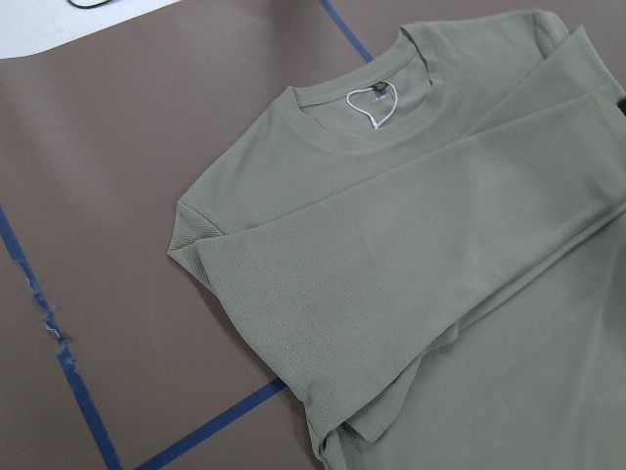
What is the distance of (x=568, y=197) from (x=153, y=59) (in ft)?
1.480

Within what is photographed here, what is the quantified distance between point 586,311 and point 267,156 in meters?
0.335

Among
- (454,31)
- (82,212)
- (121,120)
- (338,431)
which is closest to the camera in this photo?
(338,431)

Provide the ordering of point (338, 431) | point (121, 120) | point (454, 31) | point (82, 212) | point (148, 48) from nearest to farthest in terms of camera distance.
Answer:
point (338, 431), point (82, 212), point (121, 120), point (148, 48), point (454, 31)

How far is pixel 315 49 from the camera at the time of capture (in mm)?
501

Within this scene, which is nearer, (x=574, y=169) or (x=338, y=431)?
(x=338, y=431)

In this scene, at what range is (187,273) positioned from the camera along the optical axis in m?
0.395

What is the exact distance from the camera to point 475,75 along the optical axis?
514mm

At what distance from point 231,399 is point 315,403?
67 millimetres

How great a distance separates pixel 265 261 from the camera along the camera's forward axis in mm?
406

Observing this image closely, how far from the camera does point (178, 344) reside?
1.227 feet

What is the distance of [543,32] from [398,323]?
408 mm

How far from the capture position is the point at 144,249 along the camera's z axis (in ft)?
1.309

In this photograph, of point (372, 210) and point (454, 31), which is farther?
point (454, 31)

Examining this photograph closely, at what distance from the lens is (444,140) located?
0.477m

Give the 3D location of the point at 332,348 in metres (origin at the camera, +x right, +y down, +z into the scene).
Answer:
(0.016, 0.093, 0.383)

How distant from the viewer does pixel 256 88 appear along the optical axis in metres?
0.473

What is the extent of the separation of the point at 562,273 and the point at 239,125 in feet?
1.136

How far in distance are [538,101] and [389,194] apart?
21.8 cm

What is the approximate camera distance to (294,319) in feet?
1.279

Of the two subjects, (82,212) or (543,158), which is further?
(543,158)

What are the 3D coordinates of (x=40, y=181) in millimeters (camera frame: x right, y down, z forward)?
(-246, -51, 410)

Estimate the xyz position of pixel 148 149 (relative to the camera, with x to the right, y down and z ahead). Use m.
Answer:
(-0.158, -0.084, 0.434)
